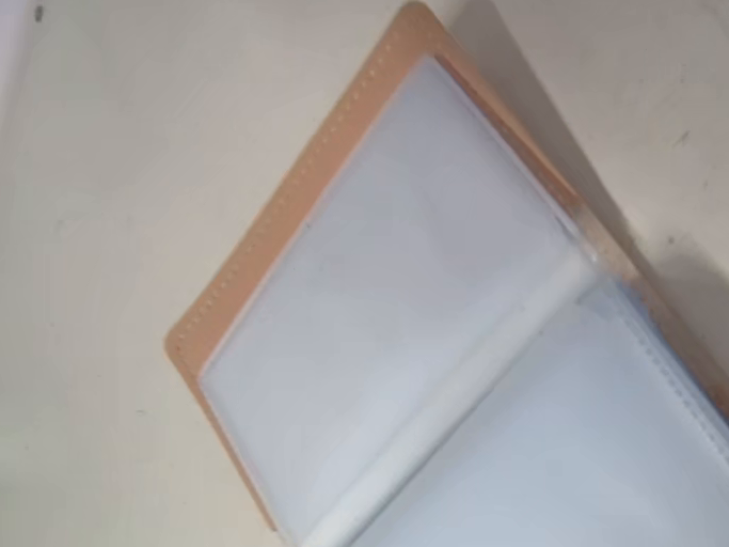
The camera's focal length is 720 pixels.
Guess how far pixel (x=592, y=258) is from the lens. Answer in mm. The estimated depth of pixel (x=592, y=258) from the camera is 138 mm.
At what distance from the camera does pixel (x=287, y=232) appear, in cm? The distance from the camera to pixel (x=287, y=232) is 19.3 cm.
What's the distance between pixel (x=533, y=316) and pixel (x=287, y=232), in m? The Euclidean distance from pixel (x=533, y=316) to pixel (x=287, y=232) measures 0.076 m.
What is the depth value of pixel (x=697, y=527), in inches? From the viewpoint of this photo, pixel (x=697, y=527) is 4.1 in away.
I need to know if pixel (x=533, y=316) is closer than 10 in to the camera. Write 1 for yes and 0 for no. 1
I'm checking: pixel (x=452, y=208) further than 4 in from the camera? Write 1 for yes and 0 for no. 1
